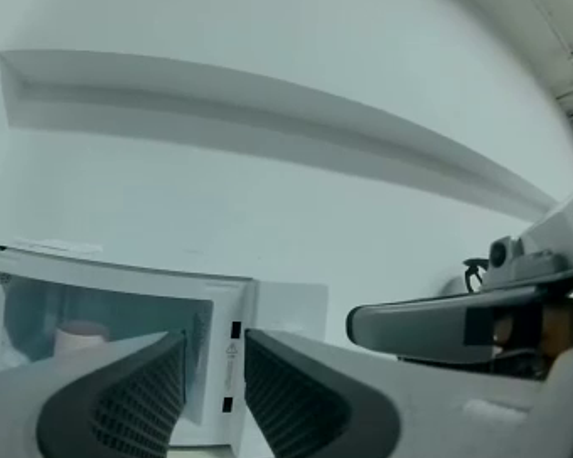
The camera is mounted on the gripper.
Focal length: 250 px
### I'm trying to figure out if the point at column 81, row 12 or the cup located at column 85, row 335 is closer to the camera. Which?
the cup located at column 85, row 335

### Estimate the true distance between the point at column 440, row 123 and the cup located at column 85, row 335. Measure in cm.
112 centimeters

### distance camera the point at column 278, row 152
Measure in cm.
75 centimeters

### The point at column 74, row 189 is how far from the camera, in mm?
497 millimeters

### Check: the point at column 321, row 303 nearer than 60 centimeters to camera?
yes

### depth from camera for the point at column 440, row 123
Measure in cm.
83 centimeters

